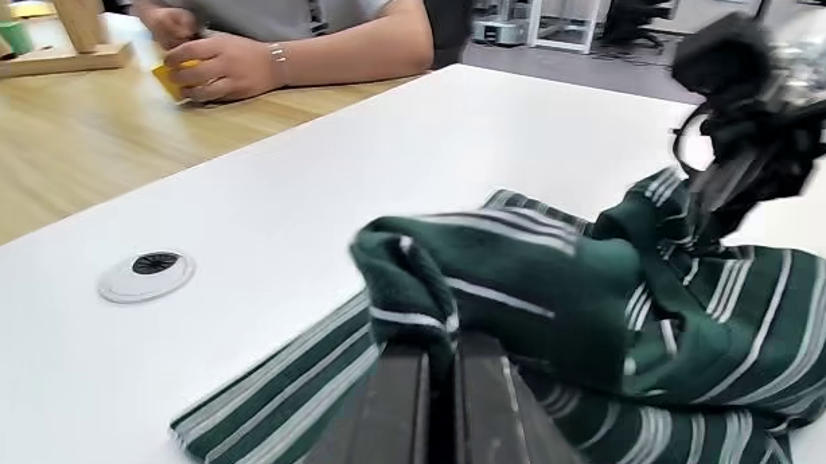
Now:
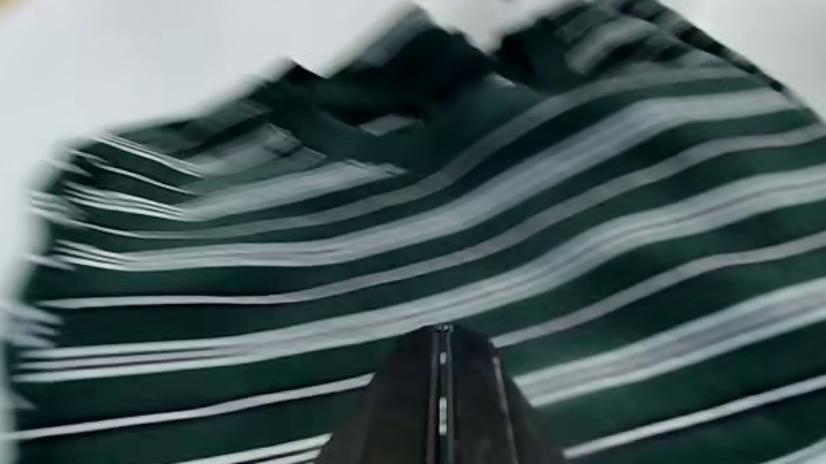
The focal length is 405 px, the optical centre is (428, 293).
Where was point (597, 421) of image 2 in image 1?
out of view
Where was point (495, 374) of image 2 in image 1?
on the gripper
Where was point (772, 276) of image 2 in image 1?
out of view
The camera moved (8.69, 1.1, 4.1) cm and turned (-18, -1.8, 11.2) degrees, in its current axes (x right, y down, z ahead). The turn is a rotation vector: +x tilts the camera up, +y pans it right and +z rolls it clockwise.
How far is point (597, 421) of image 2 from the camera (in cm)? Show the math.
In image 1: out of view, so can't triangulate
Estimated depth ~ 11.1 cm
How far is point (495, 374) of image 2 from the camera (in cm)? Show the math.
In image 1: it moves with the camera, so can't triangulate
Estimated depth ~ 7.3 cm
